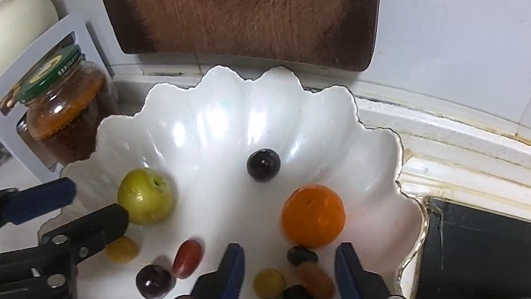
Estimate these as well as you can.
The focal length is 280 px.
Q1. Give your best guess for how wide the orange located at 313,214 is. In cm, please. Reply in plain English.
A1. About 4.5 cm, judging by the image.

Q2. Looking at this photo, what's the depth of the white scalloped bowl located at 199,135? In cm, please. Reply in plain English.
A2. Around 26.0 cm.

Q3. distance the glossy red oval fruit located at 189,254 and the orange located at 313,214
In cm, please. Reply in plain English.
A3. The distance is about 9.7 cm.

